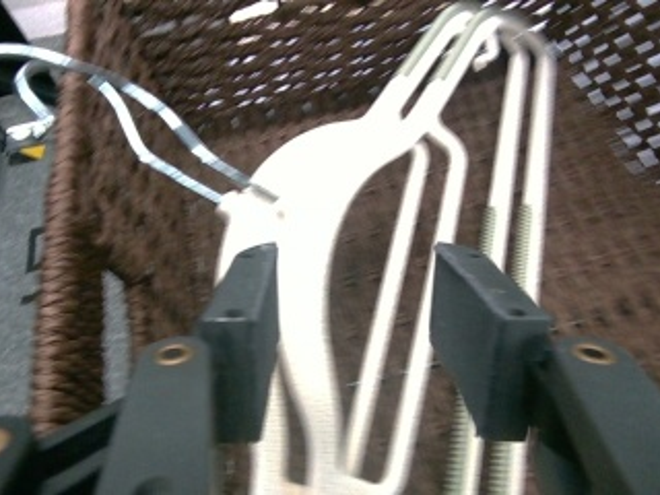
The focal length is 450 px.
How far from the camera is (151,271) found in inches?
6.70

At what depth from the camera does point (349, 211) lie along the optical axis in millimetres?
246

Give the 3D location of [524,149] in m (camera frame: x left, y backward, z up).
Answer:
(-0.111, -0.257, 0.056)

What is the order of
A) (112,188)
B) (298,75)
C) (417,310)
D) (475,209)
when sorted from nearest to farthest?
(112,188) < (417,310) < (475,209) < (298,75)

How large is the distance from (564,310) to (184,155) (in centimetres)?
21.9

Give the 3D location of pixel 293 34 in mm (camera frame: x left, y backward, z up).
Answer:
(20, -248, 119)

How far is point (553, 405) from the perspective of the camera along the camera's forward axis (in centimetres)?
6.6

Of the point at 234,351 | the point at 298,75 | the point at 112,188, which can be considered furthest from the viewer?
the point at 298,75

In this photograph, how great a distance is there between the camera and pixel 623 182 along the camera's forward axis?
9.55 inches

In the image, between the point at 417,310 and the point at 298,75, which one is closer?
the point at 417,310

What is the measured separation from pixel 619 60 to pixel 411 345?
194mm

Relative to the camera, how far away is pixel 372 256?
233mm

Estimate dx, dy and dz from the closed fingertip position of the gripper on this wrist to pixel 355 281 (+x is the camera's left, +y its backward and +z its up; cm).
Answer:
(-0.5, -11.3, -1.0)

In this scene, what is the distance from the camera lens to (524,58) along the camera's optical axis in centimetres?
28.5

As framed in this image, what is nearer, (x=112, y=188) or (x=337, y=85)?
(x=112, y=188)

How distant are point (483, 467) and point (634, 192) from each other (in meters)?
0.164

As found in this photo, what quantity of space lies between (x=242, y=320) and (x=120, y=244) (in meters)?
0.097

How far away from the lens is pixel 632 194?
9.39 inches

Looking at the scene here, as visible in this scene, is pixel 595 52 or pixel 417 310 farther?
pixel 595 52

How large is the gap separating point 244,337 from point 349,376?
0.141 m

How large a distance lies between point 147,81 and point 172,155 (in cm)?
3.9

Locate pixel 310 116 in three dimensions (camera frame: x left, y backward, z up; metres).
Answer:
(0.012, -0.279, 0.082)

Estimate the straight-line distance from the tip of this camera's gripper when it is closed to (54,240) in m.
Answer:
0.082

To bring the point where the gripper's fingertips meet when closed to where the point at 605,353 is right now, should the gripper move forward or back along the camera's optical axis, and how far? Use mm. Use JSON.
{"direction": "back", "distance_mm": 46}

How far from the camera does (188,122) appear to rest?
0.894 feet

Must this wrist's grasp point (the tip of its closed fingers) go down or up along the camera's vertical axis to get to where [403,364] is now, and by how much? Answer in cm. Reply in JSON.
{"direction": "down", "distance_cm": 4.6}

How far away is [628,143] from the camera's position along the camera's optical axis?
9.96 inches
